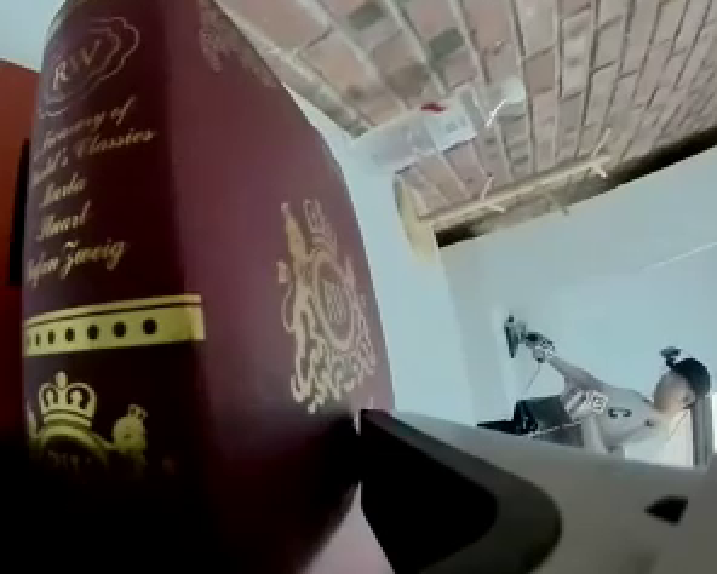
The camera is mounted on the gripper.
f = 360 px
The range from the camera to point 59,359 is 60mm.
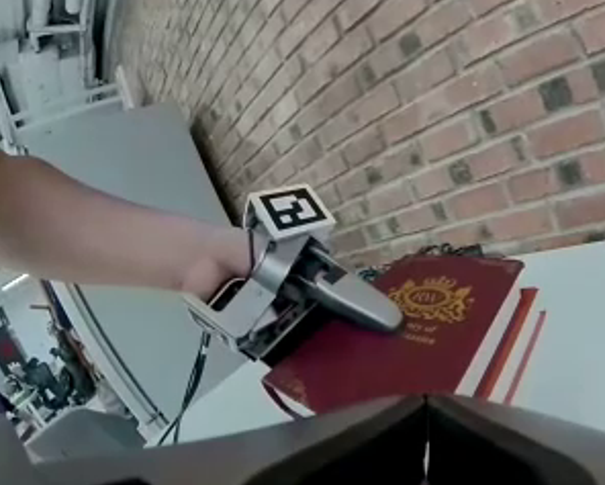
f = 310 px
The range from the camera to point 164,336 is 766mm.
